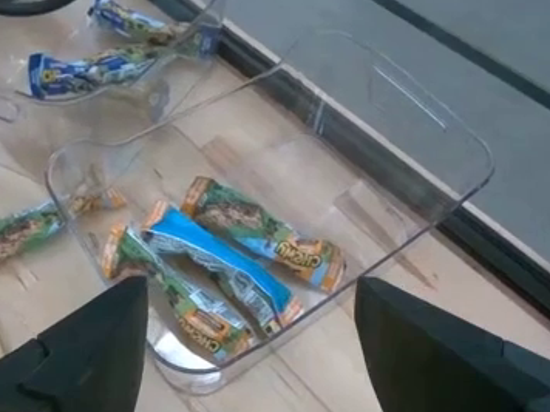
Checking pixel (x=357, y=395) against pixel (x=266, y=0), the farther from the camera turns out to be pixel (x=266, y=0).
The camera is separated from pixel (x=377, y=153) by 46.7 cm.
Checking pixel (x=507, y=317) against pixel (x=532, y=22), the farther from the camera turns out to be pixel (x=532, y=22).
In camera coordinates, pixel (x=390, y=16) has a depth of 212.1 cm.
